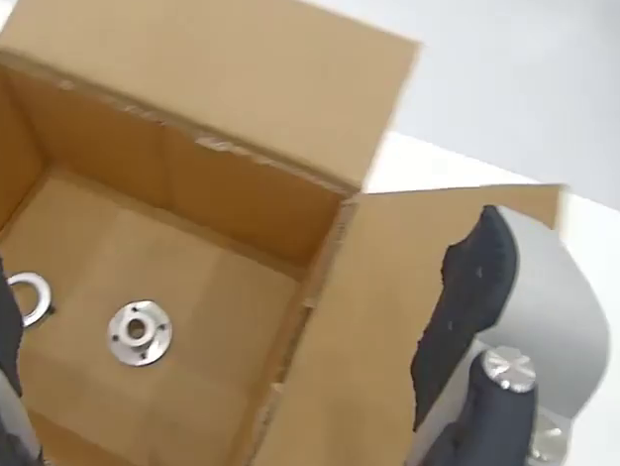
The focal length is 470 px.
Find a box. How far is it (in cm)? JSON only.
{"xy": [162, 130], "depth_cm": 36.0}
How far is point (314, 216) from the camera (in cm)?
37.6
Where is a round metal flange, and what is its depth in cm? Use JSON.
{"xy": [141, 330], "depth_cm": 42.9}
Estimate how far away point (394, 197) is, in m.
0.31
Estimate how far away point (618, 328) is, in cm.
46.1
